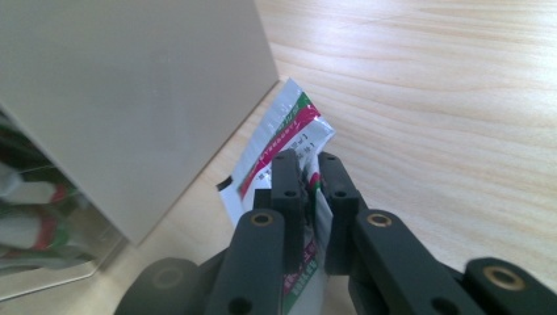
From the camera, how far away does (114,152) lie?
11.3cm

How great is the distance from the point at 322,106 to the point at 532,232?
0.105m

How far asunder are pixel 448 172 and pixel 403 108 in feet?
0.133

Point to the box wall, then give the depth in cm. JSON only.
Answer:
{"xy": [130, 99], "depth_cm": 11.0}

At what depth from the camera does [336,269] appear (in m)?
0.080

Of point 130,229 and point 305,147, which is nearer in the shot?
point 305,147

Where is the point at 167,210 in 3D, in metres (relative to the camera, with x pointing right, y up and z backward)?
(-0.057, -0.028, -0.148)

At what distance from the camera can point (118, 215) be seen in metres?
0.125

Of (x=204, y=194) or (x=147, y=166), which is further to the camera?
(x=204, y=194)

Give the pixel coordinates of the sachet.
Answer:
(289,124)

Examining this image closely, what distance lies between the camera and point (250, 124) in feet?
0.548

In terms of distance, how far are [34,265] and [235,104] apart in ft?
0.375

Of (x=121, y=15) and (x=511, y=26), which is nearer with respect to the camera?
(x=121, y=15)

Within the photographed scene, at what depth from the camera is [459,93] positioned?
142 millimetres

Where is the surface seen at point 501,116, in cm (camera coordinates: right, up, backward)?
(10.2, 1.9, -13.0)

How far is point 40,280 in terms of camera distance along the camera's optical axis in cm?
14.7

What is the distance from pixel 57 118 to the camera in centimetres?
9.3

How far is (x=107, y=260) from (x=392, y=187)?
141mm

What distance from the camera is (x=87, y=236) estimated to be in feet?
0.418
